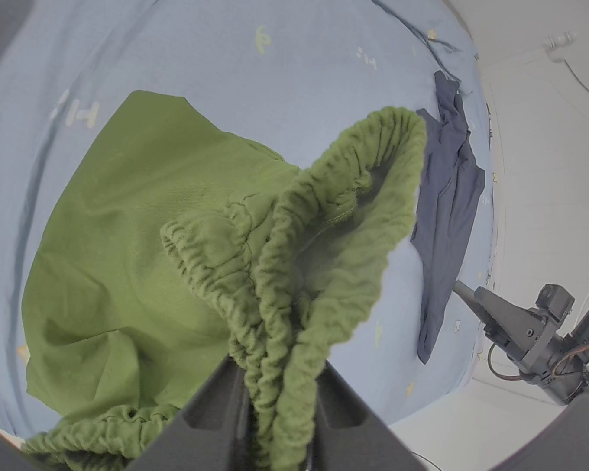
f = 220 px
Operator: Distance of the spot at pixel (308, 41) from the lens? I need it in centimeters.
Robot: 26.2
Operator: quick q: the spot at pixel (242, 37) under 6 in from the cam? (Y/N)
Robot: N
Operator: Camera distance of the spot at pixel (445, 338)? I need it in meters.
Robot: 0.484
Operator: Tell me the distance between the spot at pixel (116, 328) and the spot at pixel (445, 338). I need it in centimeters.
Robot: 65.7
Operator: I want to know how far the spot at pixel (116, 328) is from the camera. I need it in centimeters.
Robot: 15.9
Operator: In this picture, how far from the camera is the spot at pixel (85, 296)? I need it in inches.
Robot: 5.5
